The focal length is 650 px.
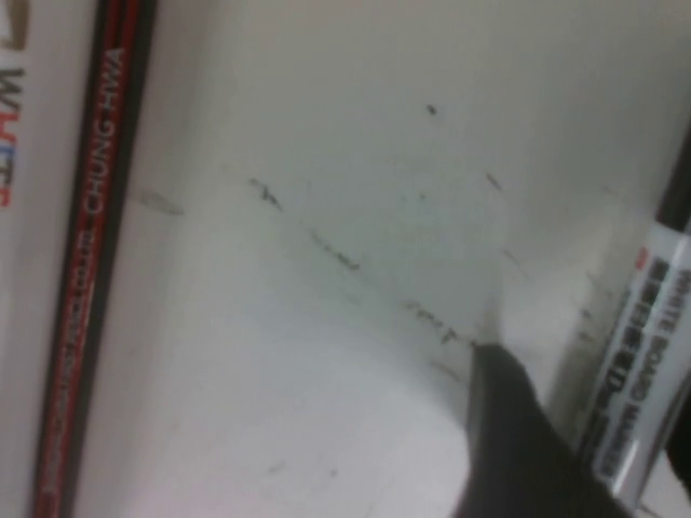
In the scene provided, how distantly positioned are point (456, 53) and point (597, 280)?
0.145 ft

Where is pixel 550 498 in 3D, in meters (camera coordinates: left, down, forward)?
(-0.022, 0.024, 0.068)

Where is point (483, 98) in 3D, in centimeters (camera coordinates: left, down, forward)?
(-2.2, -2.6, 10.0)

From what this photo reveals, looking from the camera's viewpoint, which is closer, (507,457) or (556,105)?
(507,457)

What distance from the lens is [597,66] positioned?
0.098 metres

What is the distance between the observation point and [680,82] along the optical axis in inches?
3.91

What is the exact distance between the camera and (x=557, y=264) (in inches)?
4.27

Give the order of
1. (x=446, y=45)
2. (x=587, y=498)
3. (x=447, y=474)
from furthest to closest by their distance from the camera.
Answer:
(x=447, y=474) → (x=446, y=45) → (x=587, y=498)

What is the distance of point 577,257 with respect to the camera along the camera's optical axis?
0.354 feet

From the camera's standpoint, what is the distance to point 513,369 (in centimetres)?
10.0

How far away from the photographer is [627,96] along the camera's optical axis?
0.328 feet

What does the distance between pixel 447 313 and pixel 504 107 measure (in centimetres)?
3.5

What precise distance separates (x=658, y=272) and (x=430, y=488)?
56 millimetres

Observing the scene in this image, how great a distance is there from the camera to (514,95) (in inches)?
3.91

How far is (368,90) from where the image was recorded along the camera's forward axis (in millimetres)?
99

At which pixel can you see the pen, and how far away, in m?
(647, 357), 0.108 m

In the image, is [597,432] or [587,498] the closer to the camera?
[587,498]
